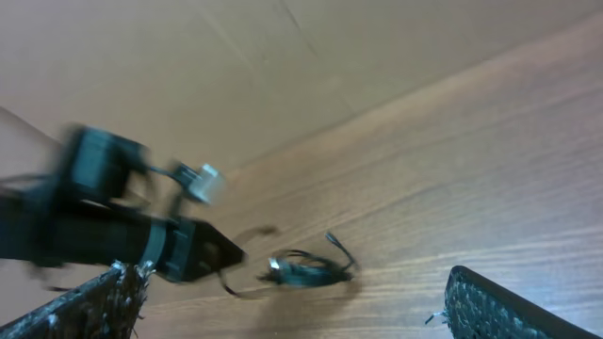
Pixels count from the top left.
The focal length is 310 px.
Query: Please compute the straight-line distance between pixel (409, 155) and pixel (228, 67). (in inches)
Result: Straight line: 16.6 inches.
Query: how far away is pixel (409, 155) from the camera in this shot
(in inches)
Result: About 22.3 inches from the camera.
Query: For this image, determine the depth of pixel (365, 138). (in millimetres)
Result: About 664 millimetres from the camera.
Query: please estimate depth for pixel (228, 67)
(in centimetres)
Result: It's about 66.5 centimetres away.
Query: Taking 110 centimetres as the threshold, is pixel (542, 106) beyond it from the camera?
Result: No
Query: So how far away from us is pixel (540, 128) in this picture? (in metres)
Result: I'd say 0.456 metres.
